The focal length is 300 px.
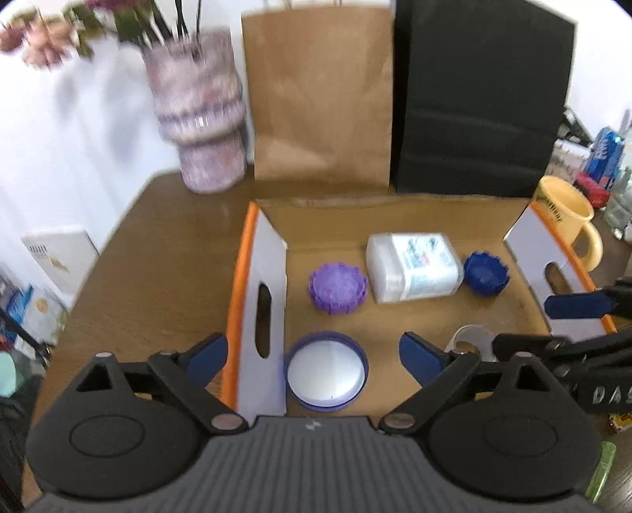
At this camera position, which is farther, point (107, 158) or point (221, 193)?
point (107, 158)

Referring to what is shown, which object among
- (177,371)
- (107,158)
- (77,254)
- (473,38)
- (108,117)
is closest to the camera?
(177,371)

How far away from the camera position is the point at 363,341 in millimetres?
254

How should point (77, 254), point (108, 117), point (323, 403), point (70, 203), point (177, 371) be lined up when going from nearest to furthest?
1. point (177, 371)
2. point (323, 403)
3. point (108, 117)
4. point (70, 203)
5. point (77, 254)

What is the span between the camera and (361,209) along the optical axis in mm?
294

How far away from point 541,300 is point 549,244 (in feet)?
0.21

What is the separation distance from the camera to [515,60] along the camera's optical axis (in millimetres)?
241

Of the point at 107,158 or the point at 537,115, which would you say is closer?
the point at 537,115

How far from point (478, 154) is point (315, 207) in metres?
0.26

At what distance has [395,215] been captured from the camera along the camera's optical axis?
300mm

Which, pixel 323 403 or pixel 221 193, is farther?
pixel 221 193

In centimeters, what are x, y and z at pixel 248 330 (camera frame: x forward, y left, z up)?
(20.3, 4.7, -4.8)

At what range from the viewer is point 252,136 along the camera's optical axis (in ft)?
1.49

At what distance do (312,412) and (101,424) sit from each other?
19.5 centimetres

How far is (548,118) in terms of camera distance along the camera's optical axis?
28.6 centimetres

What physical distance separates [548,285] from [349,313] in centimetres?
23.1

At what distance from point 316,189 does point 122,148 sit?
41.9cm

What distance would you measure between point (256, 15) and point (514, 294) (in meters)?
0.48

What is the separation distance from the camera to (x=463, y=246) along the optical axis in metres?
0.33

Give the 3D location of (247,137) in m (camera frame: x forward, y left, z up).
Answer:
(0.450, 0.112, 0.208)

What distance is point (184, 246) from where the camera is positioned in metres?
0.35

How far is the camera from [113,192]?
557 mm

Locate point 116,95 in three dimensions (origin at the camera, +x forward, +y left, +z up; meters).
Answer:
(0.390, 0.369, 0.312)
